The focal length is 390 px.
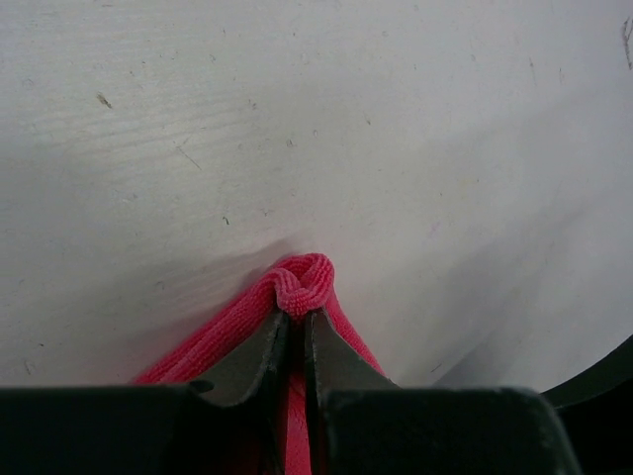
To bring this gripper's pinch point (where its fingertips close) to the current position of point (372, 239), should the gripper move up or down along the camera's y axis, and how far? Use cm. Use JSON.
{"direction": "up", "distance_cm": 2.5}

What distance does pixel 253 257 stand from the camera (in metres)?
0.151

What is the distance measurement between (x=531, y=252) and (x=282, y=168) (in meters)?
0.215

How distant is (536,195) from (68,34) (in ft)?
0.926

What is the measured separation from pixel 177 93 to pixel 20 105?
4.3cm

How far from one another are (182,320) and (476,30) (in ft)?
0.708

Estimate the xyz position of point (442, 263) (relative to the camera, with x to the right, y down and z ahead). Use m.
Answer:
(0.068, 0.013, 0.220)

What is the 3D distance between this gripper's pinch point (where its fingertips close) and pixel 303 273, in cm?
1.3

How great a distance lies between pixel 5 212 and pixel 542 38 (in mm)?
310

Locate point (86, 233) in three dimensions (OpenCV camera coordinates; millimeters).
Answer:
(-72, -2, 117)

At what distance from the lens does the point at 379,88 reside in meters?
0.179

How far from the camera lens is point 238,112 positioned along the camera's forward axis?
0.462ft

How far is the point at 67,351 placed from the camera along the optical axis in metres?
0.117

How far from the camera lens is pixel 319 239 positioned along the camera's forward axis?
0.552 feet

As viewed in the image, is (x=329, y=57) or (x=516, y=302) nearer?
(x=329, y=57)

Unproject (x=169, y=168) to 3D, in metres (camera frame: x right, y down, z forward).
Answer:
(-0.051, -0.024, 0.129)

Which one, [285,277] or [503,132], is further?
[503,132]

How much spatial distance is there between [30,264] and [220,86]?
0.082m

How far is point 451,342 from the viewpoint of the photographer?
23.3 centimetres

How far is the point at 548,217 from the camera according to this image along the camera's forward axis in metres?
0.290

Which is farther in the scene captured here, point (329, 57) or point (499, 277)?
point (499, 277)

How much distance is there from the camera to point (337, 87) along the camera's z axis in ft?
0.542

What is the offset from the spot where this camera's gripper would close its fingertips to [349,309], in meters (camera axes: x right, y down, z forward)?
(0.021, 0.008, 0.034)

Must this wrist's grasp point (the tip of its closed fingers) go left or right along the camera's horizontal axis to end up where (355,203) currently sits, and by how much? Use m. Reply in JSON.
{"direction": "right", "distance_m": 0.023}

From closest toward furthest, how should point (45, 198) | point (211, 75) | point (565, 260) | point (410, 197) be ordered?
point (45, 198)
point (211, 75)
point (410, 197)
point (565, 260)

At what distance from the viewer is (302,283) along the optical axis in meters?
0.149

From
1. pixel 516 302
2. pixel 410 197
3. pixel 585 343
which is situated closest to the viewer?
pixel 410 197
